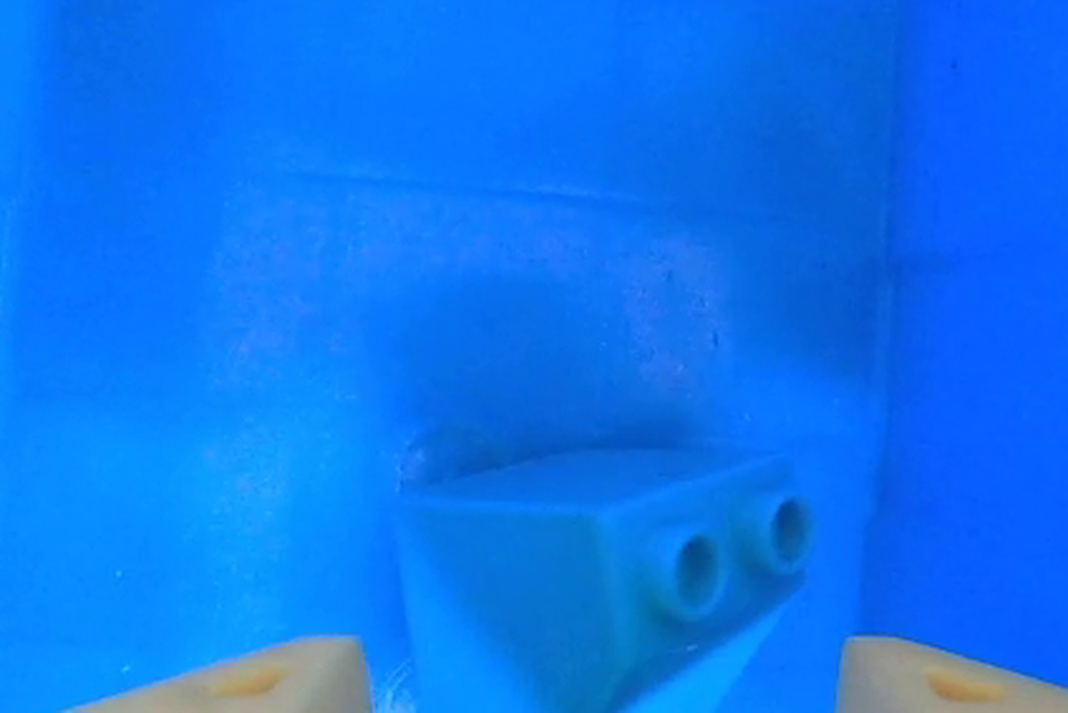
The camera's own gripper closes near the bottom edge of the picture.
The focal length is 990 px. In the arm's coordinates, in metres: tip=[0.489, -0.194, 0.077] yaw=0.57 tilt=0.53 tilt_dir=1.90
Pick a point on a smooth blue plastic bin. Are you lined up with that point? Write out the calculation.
Smooth blue plastic bin: pixel (301, 107)
Spot straight below the gripper: (599, 684)
Offset right in the picture ≈ -0.035 m
Offset up in the picture ≈ 0.069 m
Picture right, in the arm's axes = (cos(yaw), sin(yaw)) = (cos(0.57), sin(0.57)) = (0.842, 0.540)
Picture up, in the arm's axes = (-sin(yaw), cos(yaw)) = (-0.540, 0.842)
Move = offset right · picture right + offset up · picture up = -0.035 · (0.842, 0.540) + 0.069 · (-0.540, 0.842) = (-0.067, 0.039) m
Goal = tip + move = (0.489, -0.194) + (-0.067, 0.039) = (0.422, -0.155) m
Distance to move = √((-0.067)² + 0.039²) = 0.078 m
Lined up (within 0.02 m)? 0.078 ≥ 0.02, so no
